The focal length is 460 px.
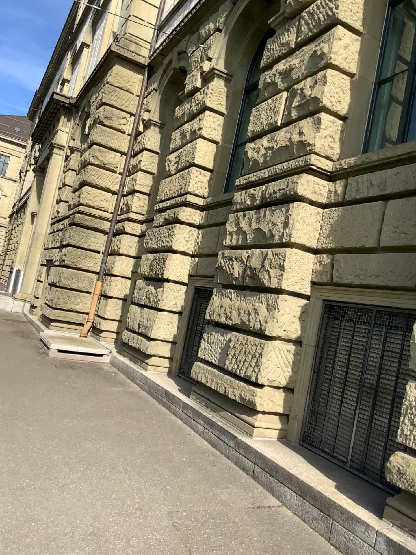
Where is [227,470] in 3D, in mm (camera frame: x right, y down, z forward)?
(185, 1812, 4211)

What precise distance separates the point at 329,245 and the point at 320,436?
78.3 inches

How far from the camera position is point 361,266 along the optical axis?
14.6 ft

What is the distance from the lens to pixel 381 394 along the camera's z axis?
4.19 meters

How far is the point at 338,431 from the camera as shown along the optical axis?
4562 mm

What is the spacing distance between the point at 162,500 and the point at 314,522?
1.16 m

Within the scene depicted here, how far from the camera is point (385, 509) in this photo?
10.6 ft

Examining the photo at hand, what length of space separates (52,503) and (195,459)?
150 centimetres

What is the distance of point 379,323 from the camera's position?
4.34 metres

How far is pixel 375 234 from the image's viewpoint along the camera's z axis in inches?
172

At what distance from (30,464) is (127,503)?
894 mm

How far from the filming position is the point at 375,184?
4496 millimetres

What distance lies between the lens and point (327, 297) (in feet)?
16.1

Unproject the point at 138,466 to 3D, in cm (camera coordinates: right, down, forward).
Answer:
(-59, 166, 394)

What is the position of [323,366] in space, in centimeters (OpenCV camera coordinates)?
(125, 102, 498)

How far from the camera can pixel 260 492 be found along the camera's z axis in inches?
154
